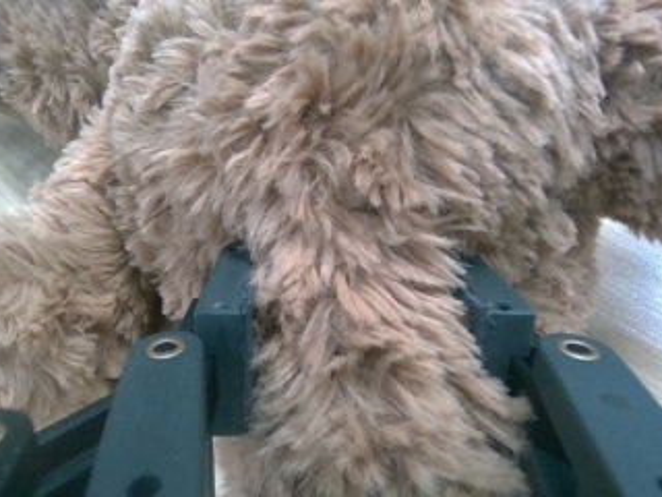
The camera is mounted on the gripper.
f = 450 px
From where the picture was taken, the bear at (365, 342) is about seven centimetres away.
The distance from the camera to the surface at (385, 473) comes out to seven centimetres.
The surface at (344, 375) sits seven centimetres from the camera.
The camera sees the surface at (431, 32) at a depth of eight centimetres.
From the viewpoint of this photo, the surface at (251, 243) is nine centimetres away.
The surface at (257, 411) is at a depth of eight centimetres.
